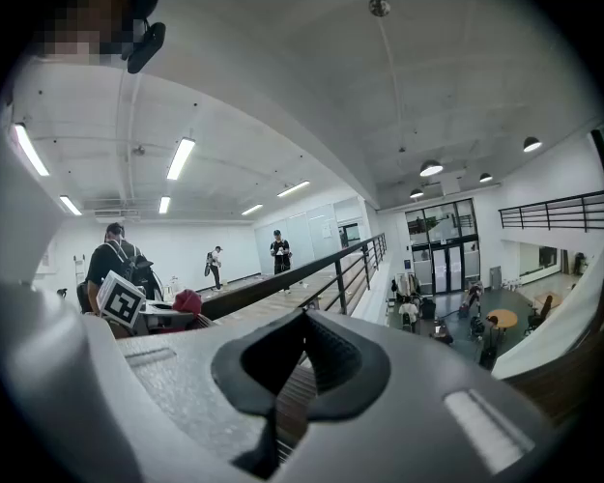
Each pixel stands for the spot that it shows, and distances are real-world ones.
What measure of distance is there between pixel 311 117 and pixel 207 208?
18.430 feet

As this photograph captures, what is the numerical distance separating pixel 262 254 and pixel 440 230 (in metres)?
8.42

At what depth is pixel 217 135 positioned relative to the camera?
2.33m

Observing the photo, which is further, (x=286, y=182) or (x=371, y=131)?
(x=286, y=182)

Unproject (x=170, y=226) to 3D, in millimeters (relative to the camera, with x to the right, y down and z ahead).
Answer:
(-4782, -510, 4262)

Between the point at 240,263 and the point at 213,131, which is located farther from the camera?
the point at 240,263

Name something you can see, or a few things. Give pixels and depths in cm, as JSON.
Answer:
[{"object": "handrail", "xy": [272, 284], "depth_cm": 69.1}]

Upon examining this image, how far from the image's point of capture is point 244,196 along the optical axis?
5.69m

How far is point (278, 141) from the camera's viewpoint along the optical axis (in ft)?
9.79

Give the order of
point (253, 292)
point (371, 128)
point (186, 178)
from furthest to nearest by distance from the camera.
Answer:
point (186, 178) > point (371, 128) > point (253, 292)

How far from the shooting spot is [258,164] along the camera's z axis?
3777 mm

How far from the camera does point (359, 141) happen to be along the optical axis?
3188mm

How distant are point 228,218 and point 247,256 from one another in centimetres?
193.9

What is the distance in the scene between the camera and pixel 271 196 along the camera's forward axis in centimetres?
611.5

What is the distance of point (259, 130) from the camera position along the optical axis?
2525mm

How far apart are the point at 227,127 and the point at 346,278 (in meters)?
4.36

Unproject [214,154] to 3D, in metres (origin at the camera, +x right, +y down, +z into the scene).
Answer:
(-2.100, -2.056, 2.836)

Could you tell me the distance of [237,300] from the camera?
534mm
